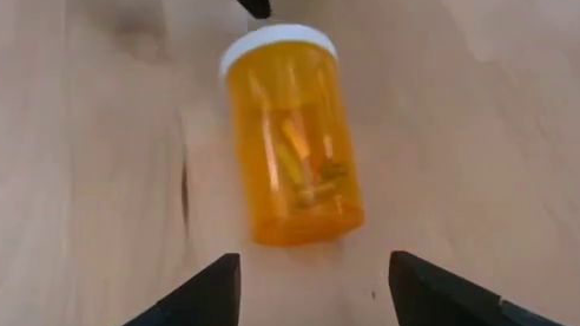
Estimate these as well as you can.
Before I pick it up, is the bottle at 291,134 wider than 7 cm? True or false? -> False.
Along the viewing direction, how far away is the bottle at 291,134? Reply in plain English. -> From the viewpoint of this photo, the bottle at 291,134 is 12.1 cm away.
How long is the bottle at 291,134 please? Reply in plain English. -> A ruler laid along the bottle at 291,134 would read about 7.5 cm.
